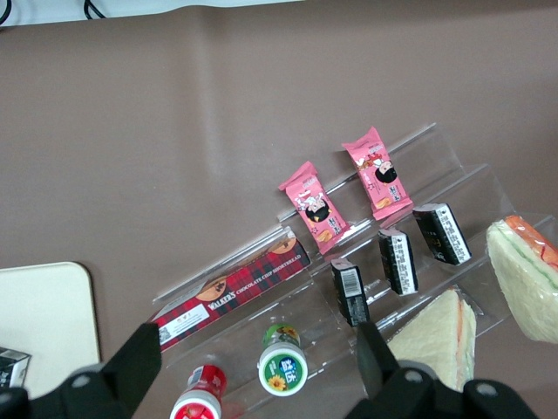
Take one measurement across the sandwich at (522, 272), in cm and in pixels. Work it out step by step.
Physical size ≈ 12.8 cm
Opposite edges: (522, 218), (522, 329)
Size in pixels = 329 - 218 = 111 px
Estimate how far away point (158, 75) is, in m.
0.537
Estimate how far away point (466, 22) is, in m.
0.548
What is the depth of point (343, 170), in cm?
54.2
